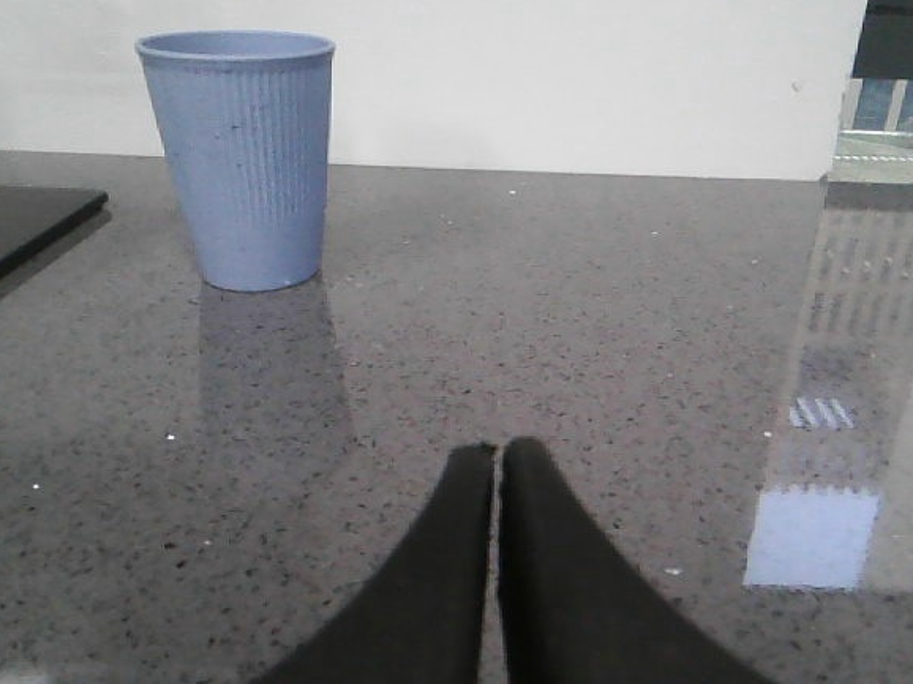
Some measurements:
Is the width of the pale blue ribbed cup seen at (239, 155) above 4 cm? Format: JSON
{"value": true}
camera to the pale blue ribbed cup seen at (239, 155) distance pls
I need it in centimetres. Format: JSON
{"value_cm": 32.6}
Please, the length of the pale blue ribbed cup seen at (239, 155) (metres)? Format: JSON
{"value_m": 0.126}
